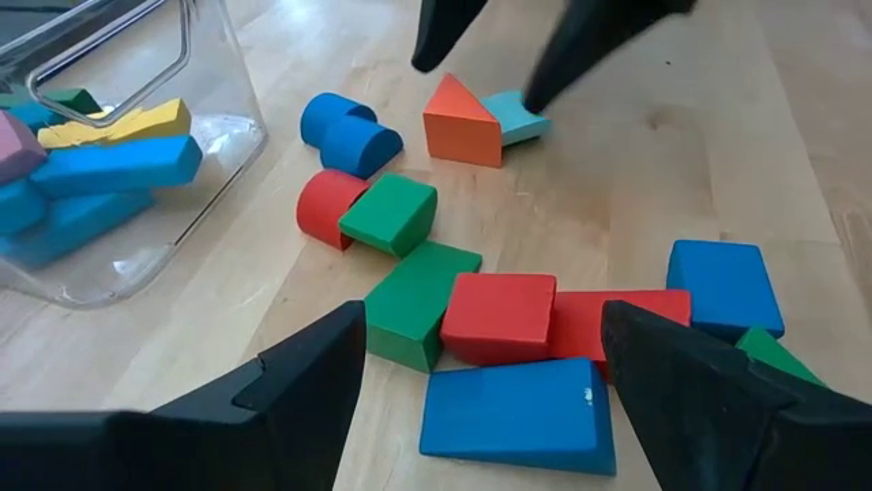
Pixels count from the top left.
Prompt: Would moving the green block at (406, 302) rightward in the camera view bring it horizontally closer to the cyan block at (141, 164)?
Response: No.

Prompt: Turning the picture a quarter turn clockwise, is the cyan block at (141, 164) then above or below the green block at (406, 302)?
Response: Above.

